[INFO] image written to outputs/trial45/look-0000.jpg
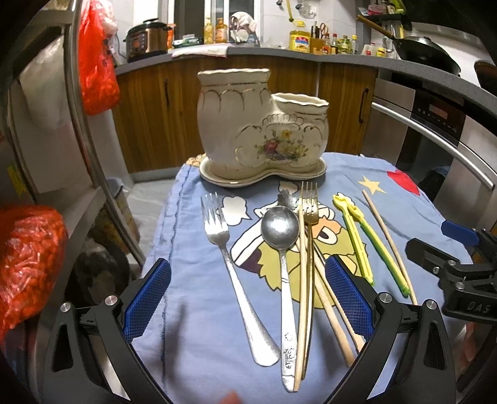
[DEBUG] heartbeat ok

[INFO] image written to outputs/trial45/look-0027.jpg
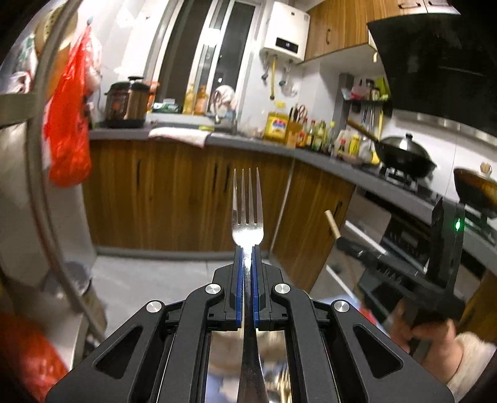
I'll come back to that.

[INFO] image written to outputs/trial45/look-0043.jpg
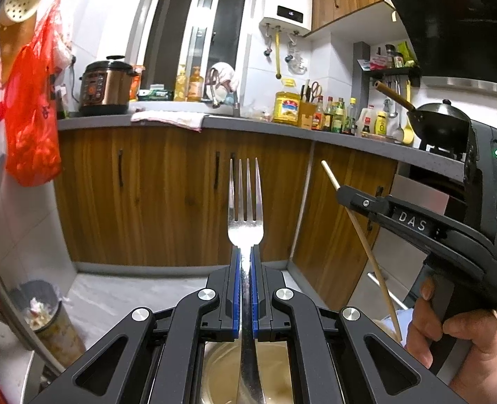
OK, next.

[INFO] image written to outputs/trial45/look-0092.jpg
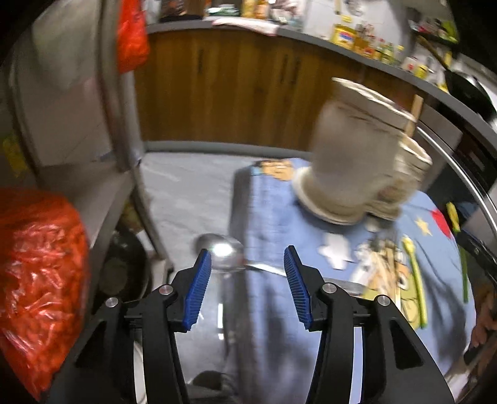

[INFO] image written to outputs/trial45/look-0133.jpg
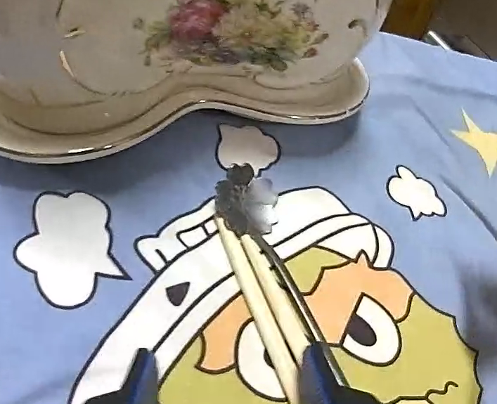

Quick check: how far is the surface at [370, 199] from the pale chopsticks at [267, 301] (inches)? roughly 2.8 inches
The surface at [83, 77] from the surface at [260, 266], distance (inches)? roughly 3.4 inches
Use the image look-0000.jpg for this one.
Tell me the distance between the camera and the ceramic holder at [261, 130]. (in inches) roughly 7.8 inches
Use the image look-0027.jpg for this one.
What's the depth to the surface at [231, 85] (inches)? roughly 56.4 inches
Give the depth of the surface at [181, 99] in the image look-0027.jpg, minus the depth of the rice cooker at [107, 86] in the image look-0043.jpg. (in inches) 24.7 inches
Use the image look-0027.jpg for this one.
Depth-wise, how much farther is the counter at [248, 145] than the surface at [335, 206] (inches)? roughly 7.5 inches
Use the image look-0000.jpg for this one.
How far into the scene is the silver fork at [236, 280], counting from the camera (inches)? roughly 6.2 inches
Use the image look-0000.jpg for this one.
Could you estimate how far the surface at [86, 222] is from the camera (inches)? roughly 11.1 inches
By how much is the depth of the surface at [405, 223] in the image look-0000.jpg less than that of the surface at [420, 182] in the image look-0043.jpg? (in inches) 10.6 inches
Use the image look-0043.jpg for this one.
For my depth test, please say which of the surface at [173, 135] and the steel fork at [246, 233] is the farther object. the surface at [173, 135]
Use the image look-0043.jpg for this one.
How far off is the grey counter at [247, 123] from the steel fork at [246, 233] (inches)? roughly 29.5 inches
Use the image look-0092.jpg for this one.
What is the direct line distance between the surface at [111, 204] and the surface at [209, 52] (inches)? roughly 32.5 inches
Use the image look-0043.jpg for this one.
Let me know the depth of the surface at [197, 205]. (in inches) roughly 35.5 inches
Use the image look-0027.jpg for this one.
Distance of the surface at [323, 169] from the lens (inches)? roughly 32.3 inches
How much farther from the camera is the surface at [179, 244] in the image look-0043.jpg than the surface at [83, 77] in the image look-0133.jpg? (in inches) 32.2 inches
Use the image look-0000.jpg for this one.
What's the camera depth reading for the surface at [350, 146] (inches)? roughly 28.9 inches
